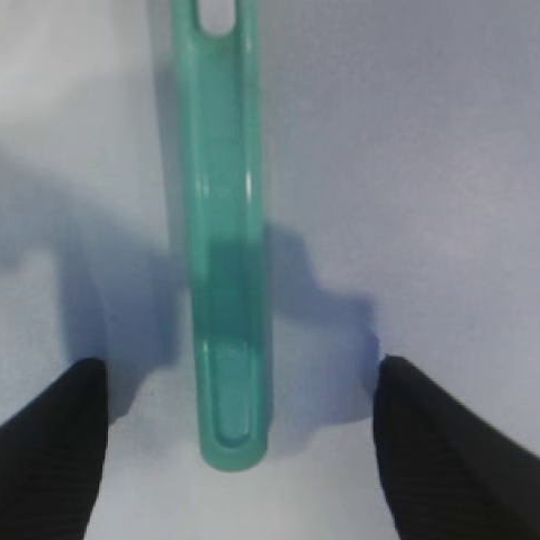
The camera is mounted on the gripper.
Prompt: distance from fingertips to the green utility knife @ <216, 66>?
Response: 7.2cm

